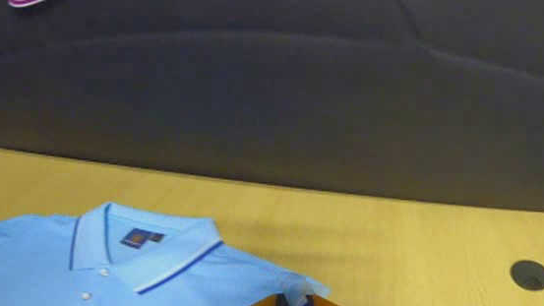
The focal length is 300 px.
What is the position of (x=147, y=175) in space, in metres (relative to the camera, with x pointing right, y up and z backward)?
(-0.187, -0.033, -0.416)

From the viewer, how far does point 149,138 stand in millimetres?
372

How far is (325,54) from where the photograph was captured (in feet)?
0.785

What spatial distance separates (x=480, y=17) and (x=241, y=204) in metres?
0.342

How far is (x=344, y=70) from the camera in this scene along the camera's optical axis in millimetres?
247

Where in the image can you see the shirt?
(53, 303)

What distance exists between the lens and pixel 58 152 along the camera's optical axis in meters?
0.460

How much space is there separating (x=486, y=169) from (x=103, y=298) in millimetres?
437

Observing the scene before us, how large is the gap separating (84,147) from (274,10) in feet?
1.304

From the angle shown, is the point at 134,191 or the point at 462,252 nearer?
the point at 462,252

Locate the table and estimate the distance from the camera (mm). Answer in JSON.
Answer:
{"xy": [428, 253], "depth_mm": 267}

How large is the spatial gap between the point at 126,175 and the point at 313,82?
31.9cm

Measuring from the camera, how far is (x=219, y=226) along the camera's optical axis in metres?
0.320

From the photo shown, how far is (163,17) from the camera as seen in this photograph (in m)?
0.232

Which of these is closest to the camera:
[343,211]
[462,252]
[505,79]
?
[505,79]

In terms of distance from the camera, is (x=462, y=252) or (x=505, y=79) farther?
(x=462, y=252)

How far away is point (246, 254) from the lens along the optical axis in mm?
276

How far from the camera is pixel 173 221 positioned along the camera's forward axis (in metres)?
0.314

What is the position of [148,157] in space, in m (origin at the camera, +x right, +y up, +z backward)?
(-0.181, -0.003, -0.408)
